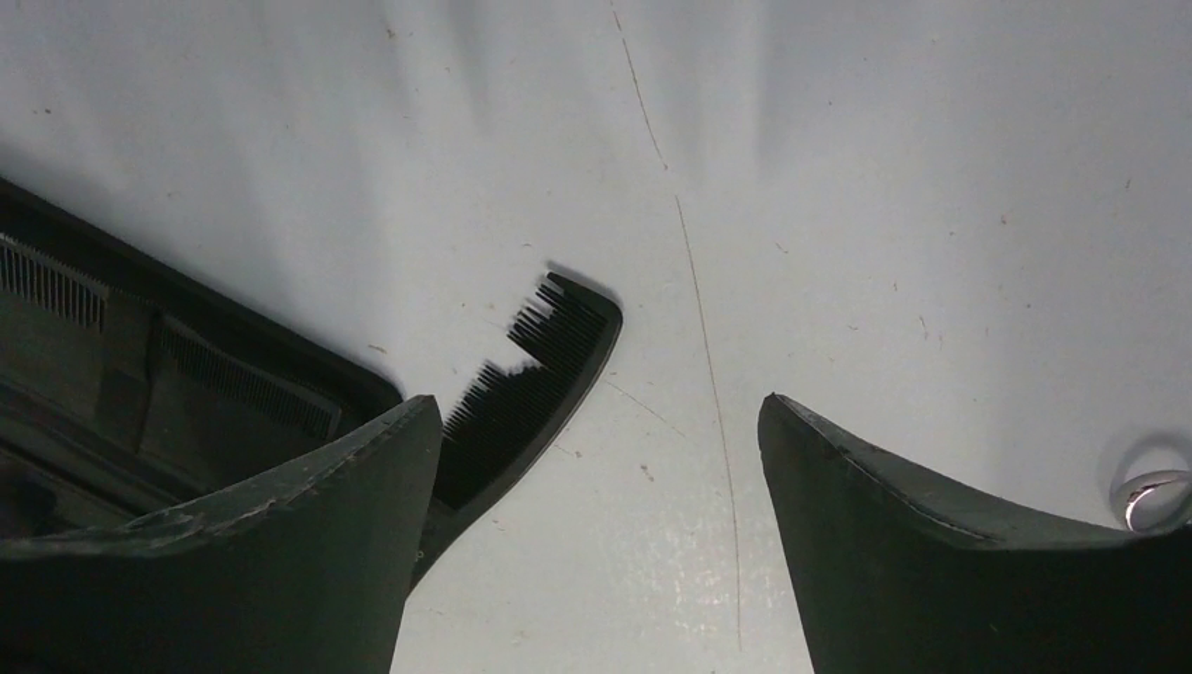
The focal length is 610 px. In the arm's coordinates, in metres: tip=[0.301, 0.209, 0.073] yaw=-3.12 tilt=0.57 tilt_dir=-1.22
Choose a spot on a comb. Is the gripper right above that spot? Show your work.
Comb: pixel (519, 403)
Where the gripper would land: (635, 330)
Error right in the image ≈ -0.043 m
Error up in the image ≈ -0.031 m
Image right, in the arm's axes = (cos(yaw), sin(yaw)) = (cos(-3.12), sin(-3.12)) = (-1.000, -0.022)
Image up, in the arm's axes = (-sin(yaw), cos(yaw)) = (0.022, -1.000)
Move = error right · image right + error up · image up = -0.043 · (-1.000, -0.022) + (-0.031) · (0.022, -1.000) = (0.042, 0.032) m
Goal = tip + move = (0.301, 0.209) + (0.042, 0.032) = (0.343, 0.241) m
Distance to move = √(0.042² + 0.032²) = 0.053 m
Lined up (within 0.02 m)? 0.053 ≥ 0.02, so no
